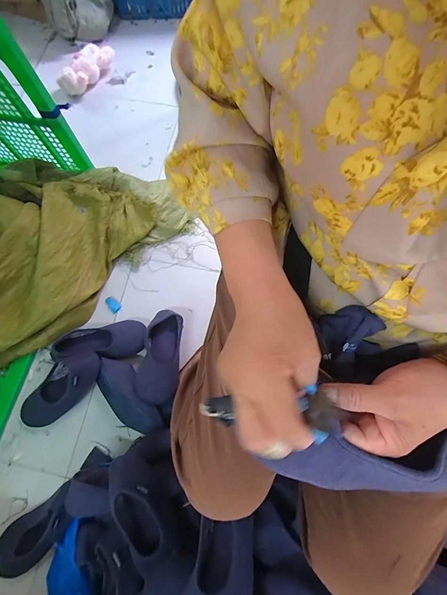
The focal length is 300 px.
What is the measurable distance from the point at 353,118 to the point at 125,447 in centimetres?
82.4

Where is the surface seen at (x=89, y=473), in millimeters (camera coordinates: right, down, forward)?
(-291, 382, 643)

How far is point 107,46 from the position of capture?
3.702 feet

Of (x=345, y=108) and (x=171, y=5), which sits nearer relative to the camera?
(x=345, y=108)

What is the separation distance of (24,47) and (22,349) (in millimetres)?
1461

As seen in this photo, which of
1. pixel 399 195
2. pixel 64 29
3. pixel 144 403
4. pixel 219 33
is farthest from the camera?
pixel 64 29

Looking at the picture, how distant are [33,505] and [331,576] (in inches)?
28.83

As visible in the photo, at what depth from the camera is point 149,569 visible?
0.493m

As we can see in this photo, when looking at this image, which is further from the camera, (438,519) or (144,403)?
(144,403)

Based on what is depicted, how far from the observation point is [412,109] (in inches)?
6.40

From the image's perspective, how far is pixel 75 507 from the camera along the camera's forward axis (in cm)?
58.1

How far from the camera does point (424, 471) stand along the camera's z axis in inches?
9.47

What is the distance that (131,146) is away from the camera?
1.055 meters

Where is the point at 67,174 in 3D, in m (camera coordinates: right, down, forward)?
(-0.465, -0.367, 0.886)

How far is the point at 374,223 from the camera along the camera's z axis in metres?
0.198

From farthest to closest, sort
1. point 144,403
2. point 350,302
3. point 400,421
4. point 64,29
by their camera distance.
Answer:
point 64,29, point 144,403, point 350,302, point 400,421

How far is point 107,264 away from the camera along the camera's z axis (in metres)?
0.873

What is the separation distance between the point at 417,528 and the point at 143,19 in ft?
5.672

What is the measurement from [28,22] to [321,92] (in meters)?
1.878

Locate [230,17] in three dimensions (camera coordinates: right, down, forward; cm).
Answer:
(0.5, -18.5, 19.6)

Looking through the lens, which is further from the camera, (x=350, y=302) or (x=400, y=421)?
(x=350, y=302)

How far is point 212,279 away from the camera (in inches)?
34.75

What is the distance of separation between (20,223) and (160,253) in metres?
0.365
